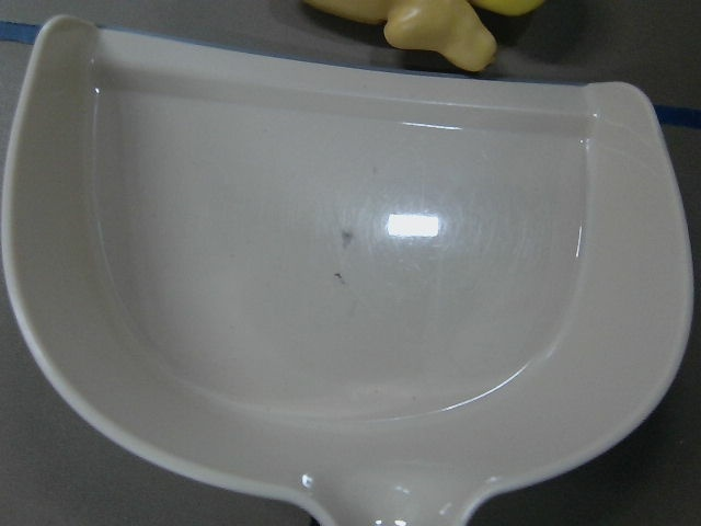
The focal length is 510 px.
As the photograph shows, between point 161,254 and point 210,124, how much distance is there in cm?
6.0

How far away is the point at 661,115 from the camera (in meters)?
0.242

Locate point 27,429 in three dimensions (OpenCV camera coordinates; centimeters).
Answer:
(-12.1, 6.1, 19.1)

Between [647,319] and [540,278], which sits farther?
[540,278]

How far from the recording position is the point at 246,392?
193mm

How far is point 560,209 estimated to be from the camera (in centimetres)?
22.4

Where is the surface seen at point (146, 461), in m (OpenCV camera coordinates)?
(-0.077, 0.074, 0.193)

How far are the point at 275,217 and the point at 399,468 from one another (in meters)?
0.108

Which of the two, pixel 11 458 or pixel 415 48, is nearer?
pixel 11 458

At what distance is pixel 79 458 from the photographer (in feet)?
0.624

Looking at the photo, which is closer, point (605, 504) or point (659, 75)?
point (605, 504)

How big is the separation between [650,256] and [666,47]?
0.117 meters

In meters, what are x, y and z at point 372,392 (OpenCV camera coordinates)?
(0.008, 0.049, 0.198)

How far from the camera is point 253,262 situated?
206 mm

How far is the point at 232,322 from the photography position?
20.1 centimetres

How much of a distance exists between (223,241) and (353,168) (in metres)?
0.063

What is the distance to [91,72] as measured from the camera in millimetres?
214

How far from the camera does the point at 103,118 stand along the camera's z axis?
0.214 m

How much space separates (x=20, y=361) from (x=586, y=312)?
0.739ft

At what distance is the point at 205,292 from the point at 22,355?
0.239ft

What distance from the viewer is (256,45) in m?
0.230
